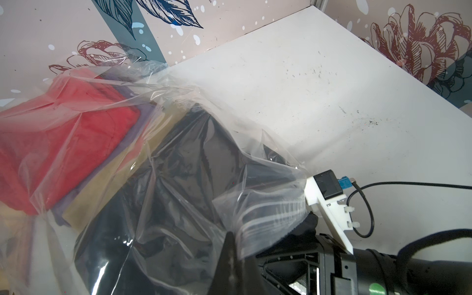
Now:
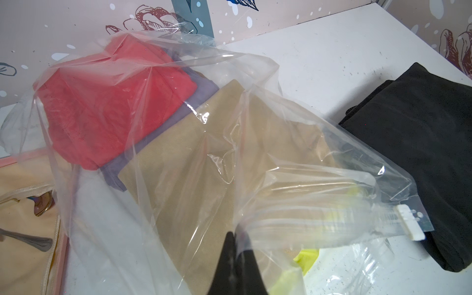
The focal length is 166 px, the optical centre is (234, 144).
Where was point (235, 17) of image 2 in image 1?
[181, 37]
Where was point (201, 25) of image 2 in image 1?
[149, 50]
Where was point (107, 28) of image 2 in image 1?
[51, 67]
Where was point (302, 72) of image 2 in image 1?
[249, 80]
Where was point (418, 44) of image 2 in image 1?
[351, 39]
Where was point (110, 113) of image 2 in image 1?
[52, 155]
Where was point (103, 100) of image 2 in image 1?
[44, 143]
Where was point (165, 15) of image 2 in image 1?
[109, 47]
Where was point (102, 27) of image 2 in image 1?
[45, 67]
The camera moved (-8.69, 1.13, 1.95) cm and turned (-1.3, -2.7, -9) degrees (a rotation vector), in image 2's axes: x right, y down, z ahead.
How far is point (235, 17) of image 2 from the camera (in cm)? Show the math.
Match in image 1: (181, 37)
Lens distortion: small, but non-square pixels can throw off triangulation
Estimated depth: about 46.9 cm
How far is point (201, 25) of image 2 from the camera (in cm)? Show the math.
Match in image 1: (149, 50)
Lens distortion: small, but non-square pixels can throw off triangulation
Estimated depth: about 45.6 cm
